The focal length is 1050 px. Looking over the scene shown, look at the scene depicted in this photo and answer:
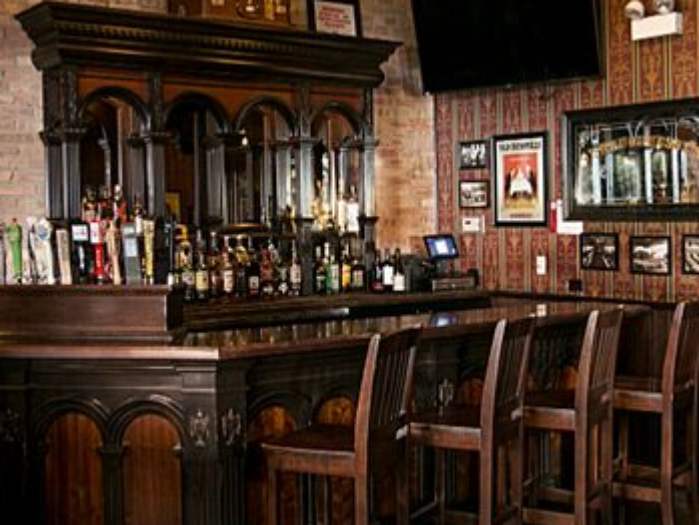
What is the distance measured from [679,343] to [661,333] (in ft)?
6.09

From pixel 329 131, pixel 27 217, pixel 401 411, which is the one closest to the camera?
pixel 401 411

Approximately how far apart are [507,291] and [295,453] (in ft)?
13.7

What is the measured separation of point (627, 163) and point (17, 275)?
4.01 metres

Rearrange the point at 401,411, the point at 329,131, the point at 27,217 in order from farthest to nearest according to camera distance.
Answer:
the point at 329,131, the point at 27,217, the point at 401,411

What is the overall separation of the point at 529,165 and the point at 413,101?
50.2 inches

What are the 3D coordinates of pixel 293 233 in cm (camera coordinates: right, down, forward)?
(-39, -21, 745)

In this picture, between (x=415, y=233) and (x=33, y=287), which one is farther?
(x=415, y=233)

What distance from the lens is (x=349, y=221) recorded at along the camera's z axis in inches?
307

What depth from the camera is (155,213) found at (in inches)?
266

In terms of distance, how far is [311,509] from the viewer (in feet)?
14.9

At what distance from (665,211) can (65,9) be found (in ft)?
12.8

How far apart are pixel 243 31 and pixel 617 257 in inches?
115

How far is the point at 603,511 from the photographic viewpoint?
191 inches

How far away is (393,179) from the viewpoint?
833cm

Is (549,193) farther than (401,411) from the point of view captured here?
Yes

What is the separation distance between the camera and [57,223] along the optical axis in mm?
6600

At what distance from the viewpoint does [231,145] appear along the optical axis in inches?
288

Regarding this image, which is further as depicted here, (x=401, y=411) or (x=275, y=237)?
(x=275, y=237)

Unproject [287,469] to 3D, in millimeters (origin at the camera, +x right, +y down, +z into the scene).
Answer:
(-231, 776, 3969)

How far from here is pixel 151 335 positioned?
14.4 ft

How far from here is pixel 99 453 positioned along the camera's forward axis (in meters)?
4.36

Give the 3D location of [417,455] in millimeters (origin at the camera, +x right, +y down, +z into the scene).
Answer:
(321, 906, 4943)
